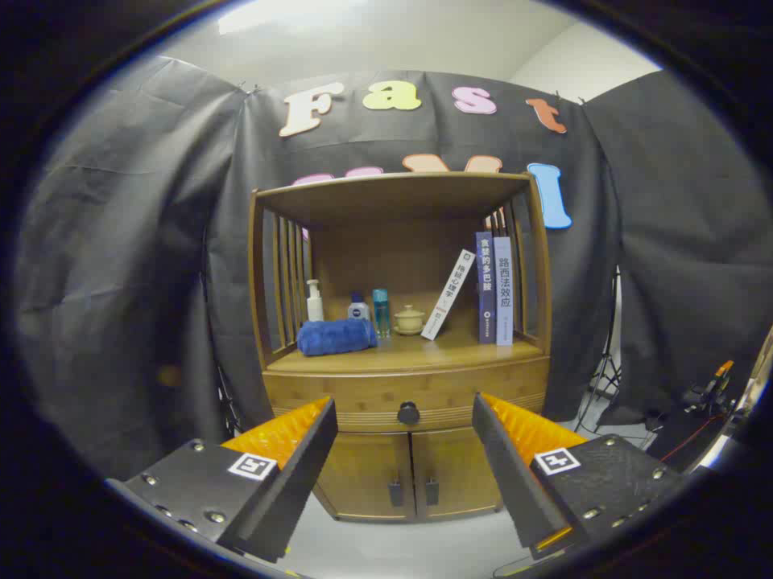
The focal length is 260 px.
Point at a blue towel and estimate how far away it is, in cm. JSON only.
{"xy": [337, 336], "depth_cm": 53.8}
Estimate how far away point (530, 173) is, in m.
0.439
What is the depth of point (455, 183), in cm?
46.4
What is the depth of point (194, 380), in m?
0.585
